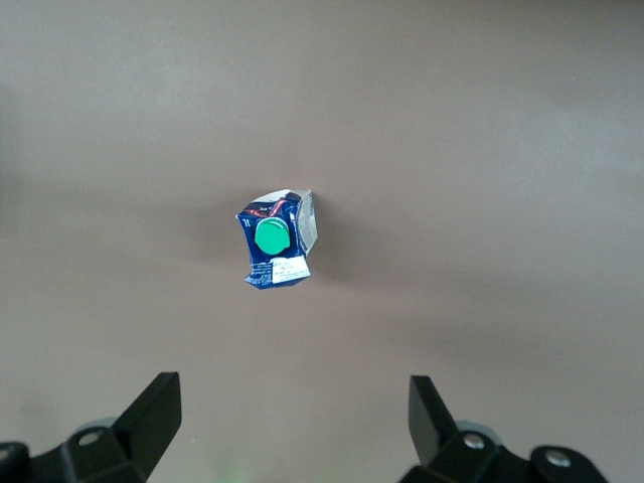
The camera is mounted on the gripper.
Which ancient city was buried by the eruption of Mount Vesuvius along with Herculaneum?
Pompeii
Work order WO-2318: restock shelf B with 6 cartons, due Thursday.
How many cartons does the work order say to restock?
The work order says to restock 6 cartons.
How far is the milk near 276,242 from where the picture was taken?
The milk near 276,242 appears at a camera distance of 364 millimeters.
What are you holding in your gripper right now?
I'm not holding anything; my gripper is open and empty.
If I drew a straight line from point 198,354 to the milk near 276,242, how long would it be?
Taking depth into account, point 198,354 and the milk near 276,242 are 329 millimeters apart.
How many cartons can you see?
I can see one carton.
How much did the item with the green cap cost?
I can't tell what it cost just from looking at it.
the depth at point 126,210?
The distance from the camera to point 126,210 is 557 millimeters.
